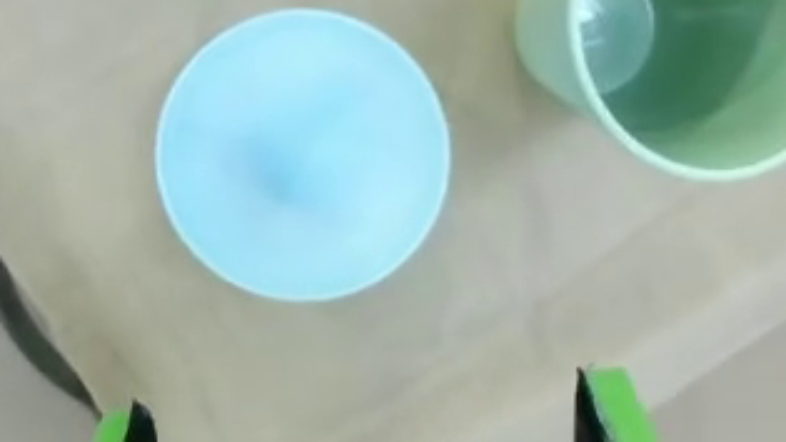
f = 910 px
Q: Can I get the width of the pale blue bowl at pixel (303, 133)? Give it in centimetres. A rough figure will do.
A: Something like 12 centimetres.
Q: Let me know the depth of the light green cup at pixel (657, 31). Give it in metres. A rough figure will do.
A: The depth is 0.37 metres.
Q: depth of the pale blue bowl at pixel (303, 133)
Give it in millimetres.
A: It's 362 millimetres away.
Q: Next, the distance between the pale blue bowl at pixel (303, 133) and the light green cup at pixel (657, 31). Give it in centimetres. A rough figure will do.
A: Roughly 16 centimetres.
